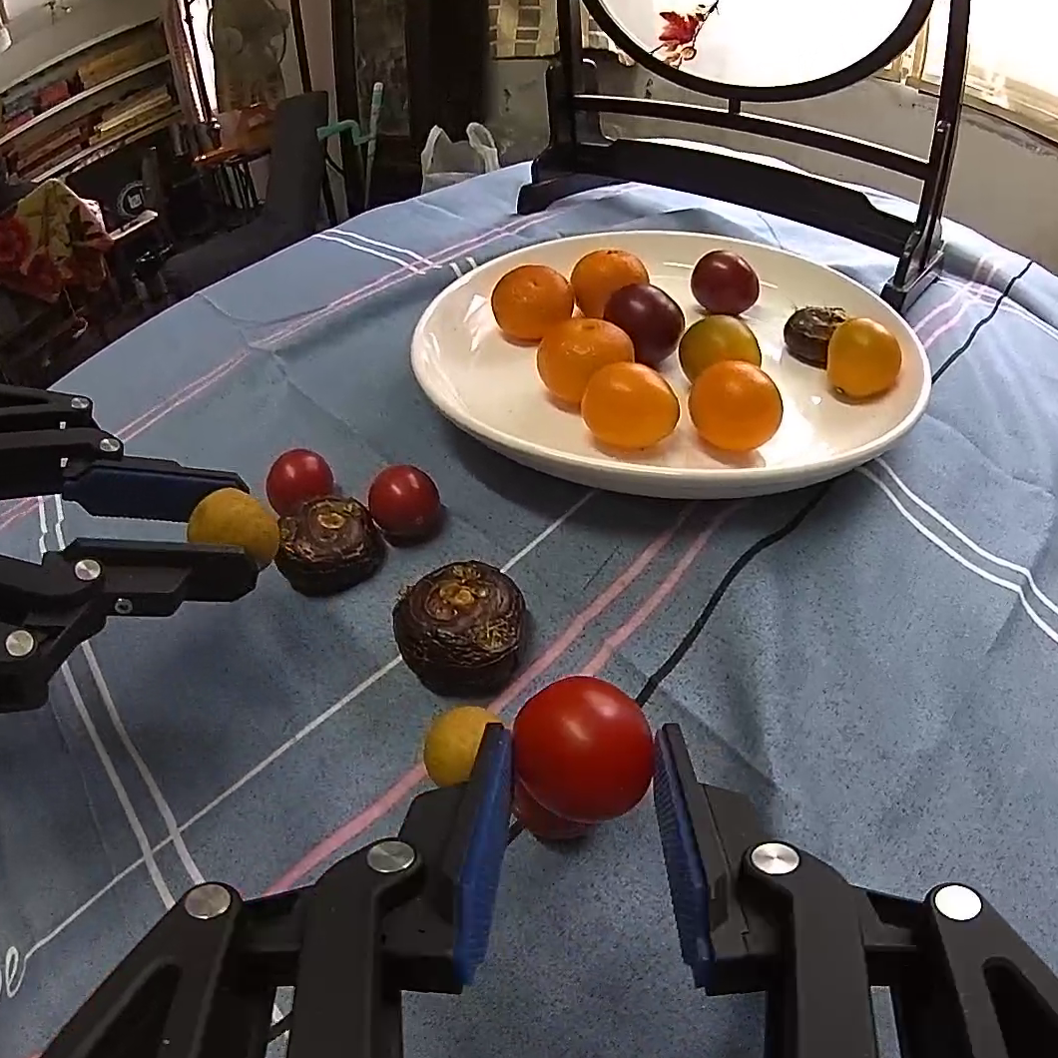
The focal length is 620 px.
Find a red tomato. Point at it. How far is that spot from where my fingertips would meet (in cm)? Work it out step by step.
Where the fingertips would meet: pixel (589, 756), depth: about 12.9 cm
Red tomato: pixel (583, 743), depth: about 11.6 cm
Forward = object depth - fingertip depth = 11.6 - 12.9 = -1.3 cm
Right of the fingertips: about -0.1 cm
Down from the fingertips: about -0.7 cm
Straight-line distance = sqrt(forward^2 + right^2 + down^2) = sqrt((-1.3)^2 + (-0.1)^2 + (-0.7)^2) = 1.5 cm
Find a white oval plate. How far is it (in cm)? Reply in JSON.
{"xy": [478, 377], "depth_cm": 29.0}
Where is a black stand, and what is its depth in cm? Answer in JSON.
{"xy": [578, 162], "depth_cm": 48.8}
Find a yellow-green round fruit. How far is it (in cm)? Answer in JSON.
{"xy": [229, 517], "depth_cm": 14.8}
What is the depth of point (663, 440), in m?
0.254
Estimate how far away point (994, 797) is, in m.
0.157
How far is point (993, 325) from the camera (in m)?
0.354
